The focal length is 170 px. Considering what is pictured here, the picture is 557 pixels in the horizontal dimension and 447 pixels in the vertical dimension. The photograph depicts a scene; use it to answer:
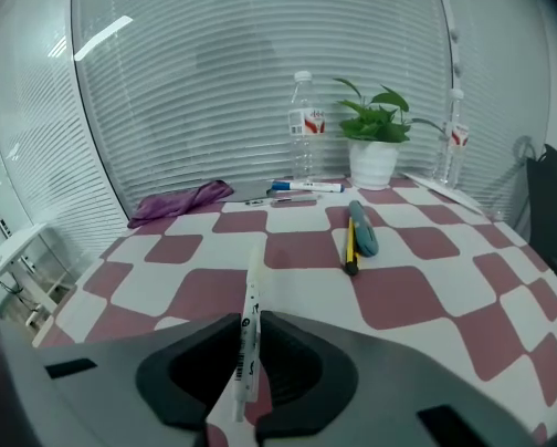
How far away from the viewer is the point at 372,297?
5.38 inches

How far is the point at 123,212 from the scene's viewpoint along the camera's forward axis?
0.440 metres

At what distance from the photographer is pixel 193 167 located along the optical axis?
0.422 m

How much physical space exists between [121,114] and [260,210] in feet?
1.656

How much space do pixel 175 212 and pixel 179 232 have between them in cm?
7.6

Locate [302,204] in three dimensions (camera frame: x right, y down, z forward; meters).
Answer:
(0.042, -0.034, 0.296)

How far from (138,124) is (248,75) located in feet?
1.070

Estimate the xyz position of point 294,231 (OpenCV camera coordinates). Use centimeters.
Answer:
(2.2, 1.1, 22.9)

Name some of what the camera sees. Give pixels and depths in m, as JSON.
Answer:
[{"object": "thin white pen", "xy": [252, 307], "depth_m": 0.113}, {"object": "yellow pen", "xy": [350, 249], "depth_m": 0.174}]

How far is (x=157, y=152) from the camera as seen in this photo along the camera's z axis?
38.3 centimetres

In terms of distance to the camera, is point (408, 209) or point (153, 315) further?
point (408, 209)

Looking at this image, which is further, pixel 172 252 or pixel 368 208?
pixel 368 208

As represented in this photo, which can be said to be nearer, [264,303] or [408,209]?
[264,303]

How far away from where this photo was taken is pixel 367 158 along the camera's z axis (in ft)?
0.960

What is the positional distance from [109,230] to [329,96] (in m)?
0.881

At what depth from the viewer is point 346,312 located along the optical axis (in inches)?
5.01

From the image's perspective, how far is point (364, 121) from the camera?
0.945 feet

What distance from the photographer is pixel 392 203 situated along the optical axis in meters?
0.282
